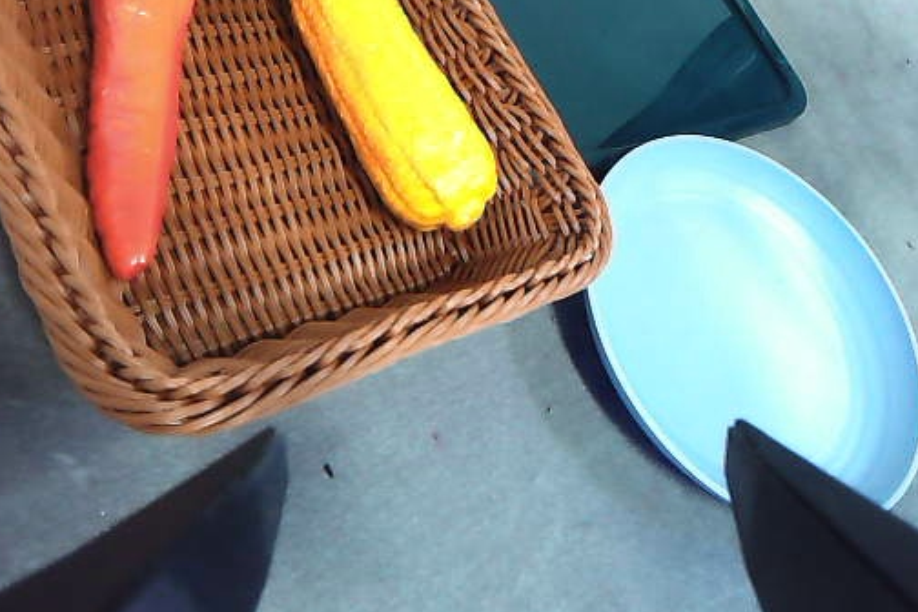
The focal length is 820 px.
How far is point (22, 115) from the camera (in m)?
0.24
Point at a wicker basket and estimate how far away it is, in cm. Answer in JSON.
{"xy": [286, 285], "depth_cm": 30.4}
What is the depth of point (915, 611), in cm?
7.4
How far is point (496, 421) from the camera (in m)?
0.33
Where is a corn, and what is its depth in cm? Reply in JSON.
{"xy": [419, 146], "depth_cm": 30.7}
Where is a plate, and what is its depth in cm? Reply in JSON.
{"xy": [740, 301], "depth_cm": 42.7}
